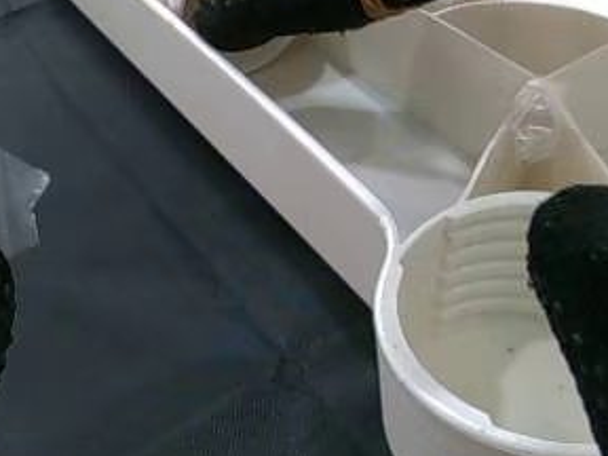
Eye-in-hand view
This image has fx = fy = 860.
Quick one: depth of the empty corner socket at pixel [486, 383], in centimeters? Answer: 18.9 cm
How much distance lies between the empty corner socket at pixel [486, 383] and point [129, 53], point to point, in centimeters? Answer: 16.7 cm
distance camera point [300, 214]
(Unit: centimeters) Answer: 21.2 cm
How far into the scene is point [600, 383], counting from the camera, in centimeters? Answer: 8.9 cm
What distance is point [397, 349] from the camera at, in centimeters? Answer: 15.2 cm
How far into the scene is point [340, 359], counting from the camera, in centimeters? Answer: 20.5 cm
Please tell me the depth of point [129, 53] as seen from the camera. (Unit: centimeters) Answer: 28.8 cm
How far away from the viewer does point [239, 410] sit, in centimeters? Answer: 19.7 cm
